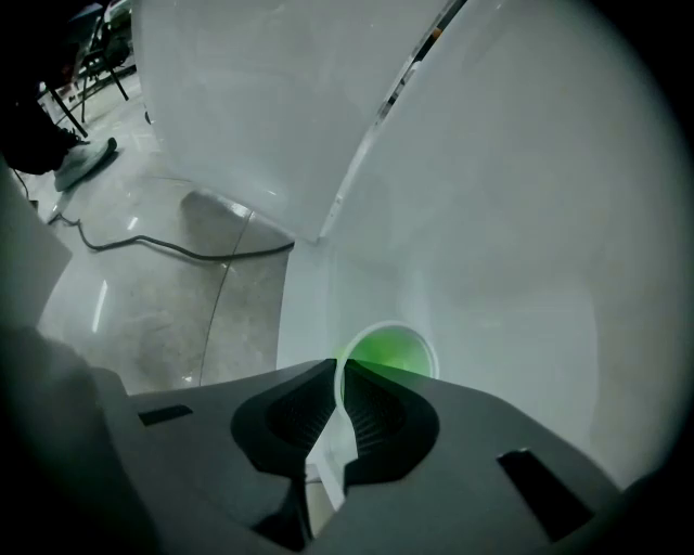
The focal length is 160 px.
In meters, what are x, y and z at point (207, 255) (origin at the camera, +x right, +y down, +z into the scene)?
(-0.202, -0.034, 0.199)

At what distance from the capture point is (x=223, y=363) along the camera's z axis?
16.9cm

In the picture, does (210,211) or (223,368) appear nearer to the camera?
(223,368)

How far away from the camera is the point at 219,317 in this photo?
184 millimetres

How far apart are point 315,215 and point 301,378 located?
209 millimetres

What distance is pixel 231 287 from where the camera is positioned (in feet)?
0.66

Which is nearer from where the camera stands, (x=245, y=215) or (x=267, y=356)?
(x=267, y=356)

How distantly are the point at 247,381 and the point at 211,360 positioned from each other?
0.16 metres

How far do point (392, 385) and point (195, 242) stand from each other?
11.80 inches

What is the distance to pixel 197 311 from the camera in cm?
17.5

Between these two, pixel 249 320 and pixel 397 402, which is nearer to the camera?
pixel 397 402

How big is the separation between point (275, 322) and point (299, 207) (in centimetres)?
16.4

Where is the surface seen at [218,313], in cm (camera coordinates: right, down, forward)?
(-16.8, 4.7, 18.4)

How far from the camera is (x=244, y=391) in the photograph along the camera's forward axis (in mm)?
62

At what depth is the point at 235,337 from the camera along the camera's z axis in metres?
0.18

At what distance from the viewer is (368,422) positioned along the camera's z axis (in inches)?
2.93

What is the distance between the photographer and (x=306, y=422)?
0.245 feet
